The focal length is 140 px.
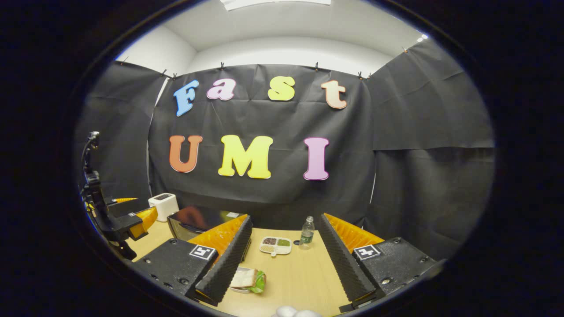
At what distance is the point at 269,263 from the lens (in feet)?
1.485

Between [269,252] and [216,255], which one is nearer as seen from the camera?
[216,255]

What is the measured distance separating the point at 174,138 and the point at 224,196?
0.652 metres

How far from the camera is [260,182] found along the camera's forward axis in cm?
87.5

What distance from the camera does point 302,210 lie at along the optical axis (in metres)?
0.870

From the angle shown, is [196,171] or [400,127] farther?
[196,171]

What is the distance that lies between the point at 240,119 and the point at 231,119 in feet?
0.216

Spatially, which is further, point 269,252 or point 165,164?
point 165,164

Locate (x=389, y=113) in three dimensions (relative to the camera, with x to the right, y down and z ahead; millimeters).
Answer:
(691, -360, 686)

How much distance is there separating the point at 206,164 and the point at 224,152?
161 millimetres

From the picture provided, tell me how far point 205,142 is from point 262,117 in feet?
1.433

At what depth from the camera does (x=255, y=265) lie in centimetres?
42.8

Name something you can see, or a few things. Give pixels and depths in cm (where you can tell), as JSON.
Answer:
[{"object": "bottle", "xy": [307, 232], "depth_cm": 56.0}, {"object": "white divided dish", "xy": [275, 245], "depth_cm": 58.7}, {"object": "small plate", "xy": [239, 290]}, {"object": "oven", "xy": [198, 220], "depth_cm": 46.9}]

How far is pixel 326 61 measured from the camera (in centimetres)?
91.8

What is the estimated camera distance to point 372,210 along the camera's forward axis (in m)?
0.805

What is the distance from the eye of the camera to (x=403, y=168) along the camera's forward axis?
0.587 meters

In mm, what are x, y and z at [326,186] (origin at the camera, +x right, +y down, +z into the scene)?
(276, 182, 876)

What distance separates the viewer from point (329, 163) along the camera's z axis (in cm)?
87.4
